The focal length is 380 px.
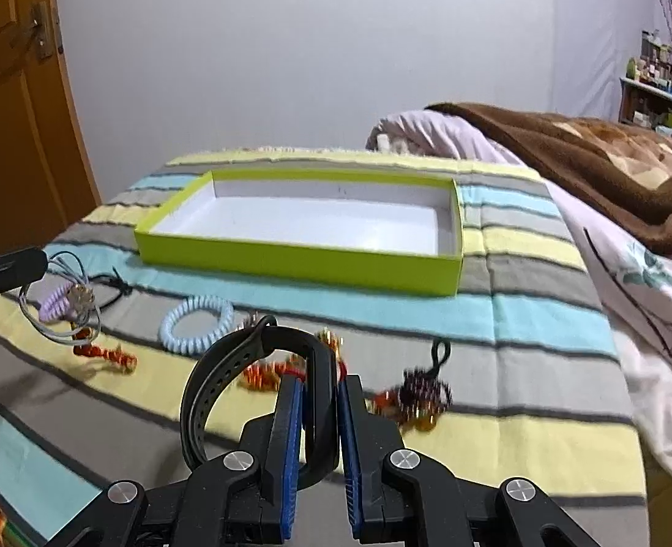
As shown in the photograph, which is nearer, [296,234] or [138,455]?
[138,455]

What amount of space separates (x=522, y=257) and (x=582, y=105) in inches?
79.47

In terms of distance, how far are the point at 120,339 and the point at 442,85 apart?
156.5 centimetres

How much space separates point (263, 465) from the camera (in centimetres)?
7.3

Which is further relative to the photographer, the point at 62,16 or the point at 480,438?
the point at 62,16

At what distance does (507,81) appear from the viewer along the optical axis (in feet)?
4.779

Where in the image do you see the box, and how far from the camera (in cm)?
(300, 258), 27.4 cm

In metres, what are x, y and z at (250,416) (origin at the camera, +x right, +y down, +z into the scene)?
(-0.046, 0.077, 0.190)

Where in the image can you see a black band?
(220, 377)

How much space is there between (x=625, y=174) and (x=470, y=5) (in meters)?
1.172

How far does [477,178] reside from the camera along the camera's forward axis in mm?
443

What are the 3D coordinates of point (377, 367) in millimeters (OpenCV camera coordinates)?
(25, 55, 217)

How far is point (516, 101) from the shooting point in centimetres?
152.1

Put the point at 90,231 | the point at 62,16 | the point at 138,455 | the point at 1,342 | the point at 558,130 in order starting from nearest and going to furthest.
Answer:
the point at 138,455
the point at 1,342
the point at 90,231
the point at 558,130
the point at 62,16

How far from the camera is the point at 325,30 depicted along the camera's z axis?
3.888ft

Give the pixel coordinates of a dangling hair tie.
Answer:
(65, 305)

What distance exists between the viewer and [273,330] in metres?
0.138

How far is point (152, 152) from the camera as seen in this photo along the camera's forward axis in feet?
4.181

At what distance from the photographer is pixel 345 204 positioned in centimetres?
39.3

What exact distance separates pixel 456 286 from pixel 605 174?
53.2 cm
